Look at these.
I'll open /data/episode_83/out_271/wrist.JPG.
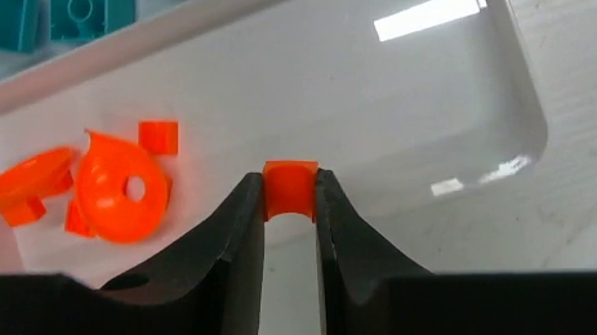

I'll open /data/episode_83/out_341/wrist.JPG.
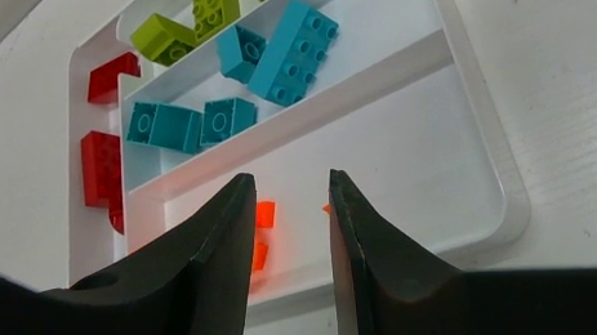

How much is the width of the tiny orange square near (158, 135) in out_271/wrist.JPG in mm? 19 millimeters
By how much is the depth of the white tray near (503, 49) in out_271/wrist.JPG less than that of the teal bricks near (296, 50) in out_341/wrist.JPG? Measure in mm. 106 millimeters
